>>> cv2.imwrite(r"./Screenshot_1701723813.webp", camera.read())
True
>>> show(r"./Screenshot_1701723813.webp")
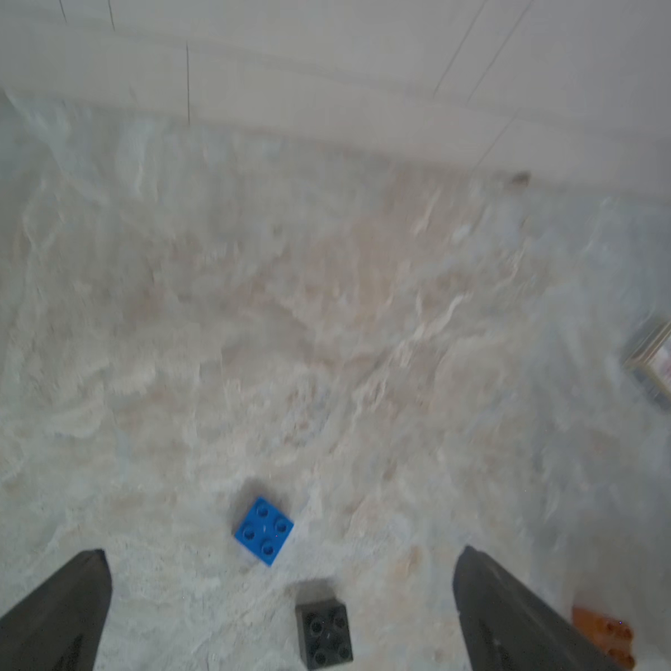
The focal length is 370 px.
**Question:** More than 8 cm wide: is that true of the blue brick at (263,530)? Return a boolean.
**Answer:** false

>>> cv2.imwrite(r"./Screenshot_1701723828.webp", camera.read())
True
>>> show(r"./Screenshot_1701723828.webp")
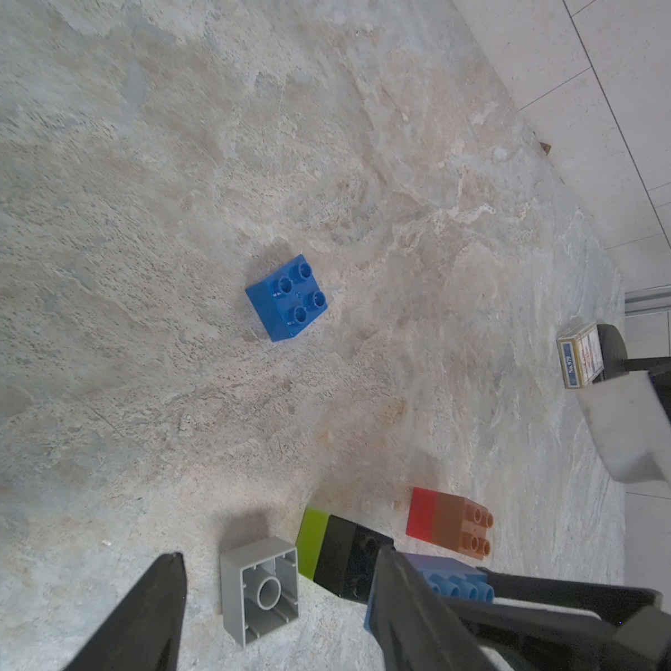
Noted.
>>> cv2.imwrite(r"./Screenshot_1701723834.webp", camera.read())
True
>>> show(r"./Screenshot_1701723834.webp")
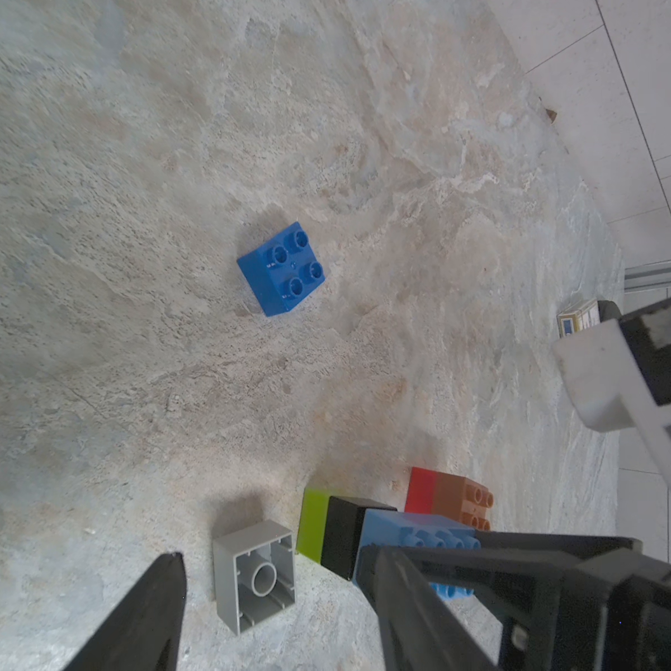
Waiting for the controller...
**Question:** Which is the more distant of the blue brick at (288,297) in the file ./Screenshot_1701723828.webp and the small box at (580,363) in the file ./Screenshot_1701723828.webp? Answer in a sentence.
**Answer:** I'd go with the small box.

